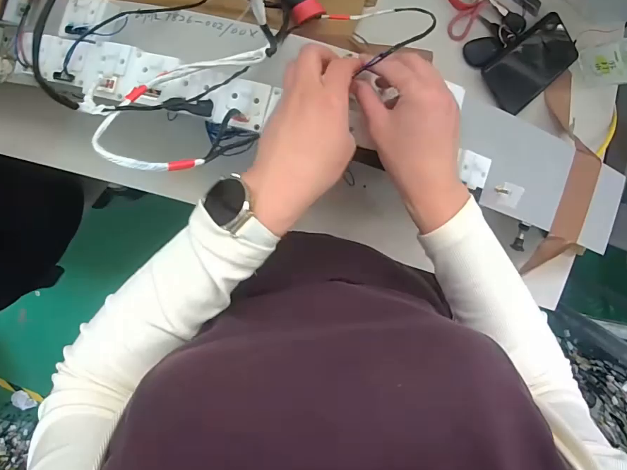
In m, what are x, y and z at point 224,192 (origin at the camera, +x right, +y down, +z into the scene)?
(-0.063, -0.030, 0.303)

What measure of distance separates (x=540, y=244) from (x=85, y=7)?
57.7 cm

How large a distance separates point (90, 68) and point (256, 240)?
24.8 centimetres

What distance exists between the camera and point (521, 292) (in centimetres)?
36.2

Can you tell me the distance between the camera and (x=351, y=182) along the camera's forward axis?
505 mm

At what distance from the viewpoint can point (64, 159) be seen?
1.583ft

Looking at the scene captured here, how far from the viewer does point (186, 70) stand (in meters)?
0.346

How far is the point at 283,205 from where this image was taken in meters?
0.308

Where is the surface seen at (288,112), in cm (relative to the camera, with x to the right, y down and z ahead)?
(-1.7, -9.0, 31.2)

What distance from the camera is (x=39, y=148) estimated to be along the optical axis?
476mm

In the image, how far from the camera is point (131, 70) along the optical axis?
36.4cm

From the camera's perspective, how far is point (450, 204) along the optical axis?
1.107 feet

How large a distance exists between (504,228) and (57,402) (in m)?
0.517

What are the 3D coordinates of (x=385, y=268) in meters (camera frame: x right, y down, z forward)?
(0.078, 0.036, 0.462)

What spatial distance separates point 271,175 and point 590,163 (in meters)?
0.415

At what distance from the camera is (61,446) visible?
234mm
